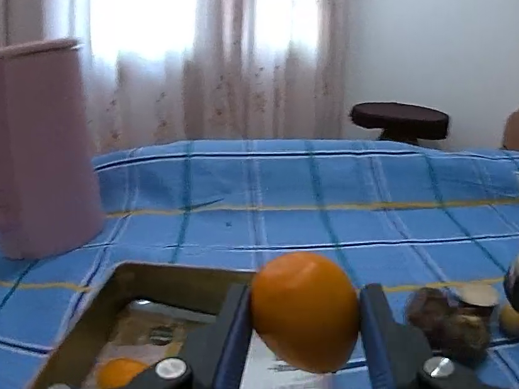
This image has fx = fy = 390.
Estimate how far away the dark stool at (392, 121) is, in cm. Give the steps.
Real size ≈ 57.1 cm
Edges: (350, 116), (448, 129)
Size in pixels = √((448 − 350)² + (129 − 116)²) = 99 px
Depth = focal length × real size ÷ size in pixels = 390 × 57.1 ÷ 99 = 224.9 cm
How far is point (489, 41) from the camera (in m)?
2.182
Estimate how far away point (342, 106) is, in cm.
263.3
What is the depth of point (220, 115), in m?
1.451
